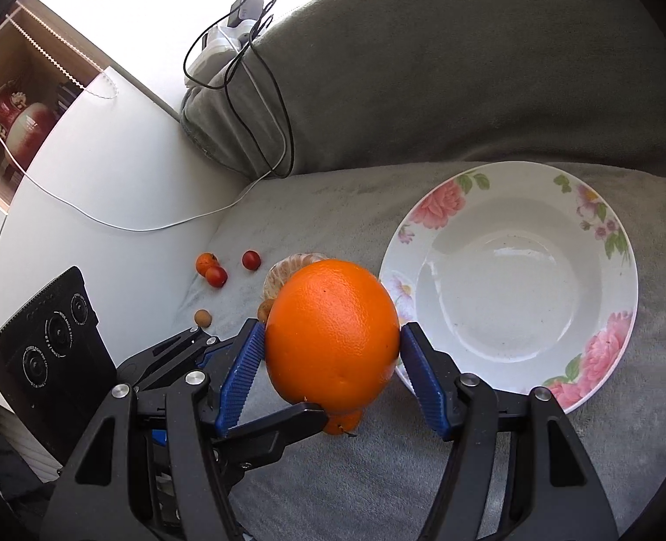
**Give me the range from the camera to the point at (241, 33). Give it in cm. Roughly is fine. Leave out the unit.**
25

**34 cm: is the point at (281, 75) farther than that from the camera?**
No

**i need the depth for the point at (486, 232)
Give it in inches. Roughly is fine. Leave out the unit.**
7

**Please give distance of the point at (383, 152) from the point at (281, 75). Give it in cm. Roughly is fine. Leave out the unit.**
15

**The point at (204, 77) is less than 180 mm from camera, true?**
No

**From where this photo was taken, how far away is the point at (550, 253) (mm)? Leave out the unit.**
141

